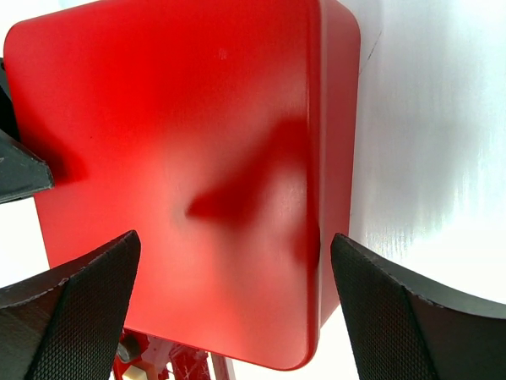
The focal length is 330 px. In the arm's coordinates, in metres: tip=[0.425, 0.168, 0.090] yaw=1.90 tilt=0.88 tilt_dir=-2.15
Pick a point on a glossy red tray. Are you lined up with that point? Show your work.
Glossy red tray: at (187, 122)
Where the gripper would land if lowered vertically: (237, 241)
Error right in the picture ≈ -0.023 m
Error up in the picture ≈ 0.053 m
Picture right, in the arm's axes = (cos(yaw), sin(yaw)) = (cos(1.90), sin(1.90)) = (-0.323, 0.946)
Picture up, in the arm's axes = (-sin(yaw), cos(yaw)) = (-0.946, -0.323)
Move = error right · picture right + error up · picture up = -0.023 · (-0.323, 0.946) + 0.053 · (-0.946, -0.323) = (-0.043, -0.039) m
Goal = tip + move = (0.425, 0.168) + (-0.043, -0.039) = (0.382, 0.129) m
Length of the move = √((-0.043)² + (-0.039)²) = 0.058 m
Lined up (within 0.02 m)? 0.058 ≥ 0.02, so no
